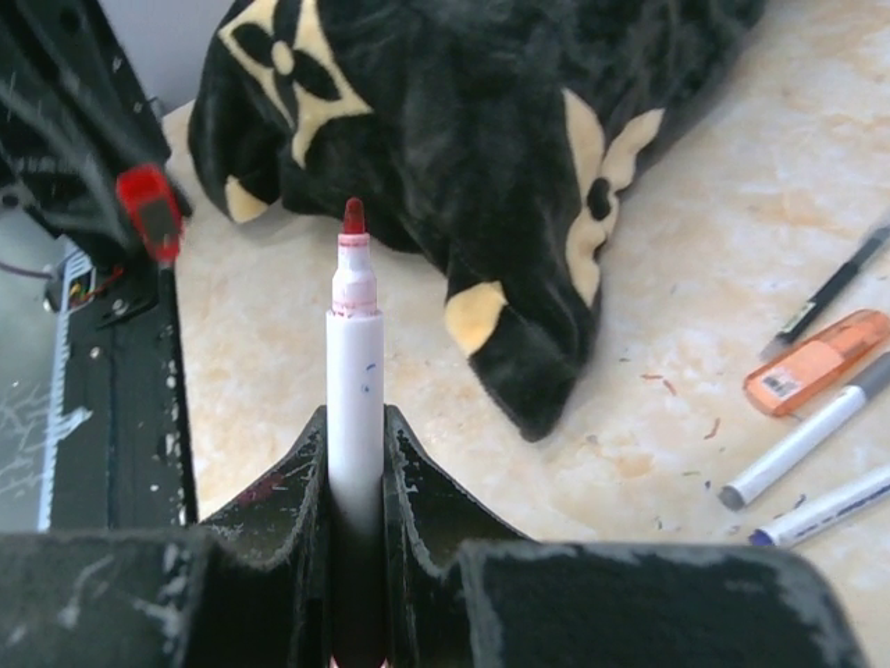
Operator: How long is the orange marker near [805, 369] at its longest point? Answer in a sentence.
Robot: It comes to about 0.088m.
Operator: Is the white marker near [871, 382] nearer to the camera than the red-tipped marker near [355, 230], or the other way round? Tell me briefly.
Robot: The red-tipped marker, it seems.
Operator: the orange marker near [805, 369], width
Answer in a sentence.
Robot: It's about 0.025m across.
Operator: Camera distance of the orange marker near [805, 369]? Answer in a sentence.
Robot: That's 0.324m.
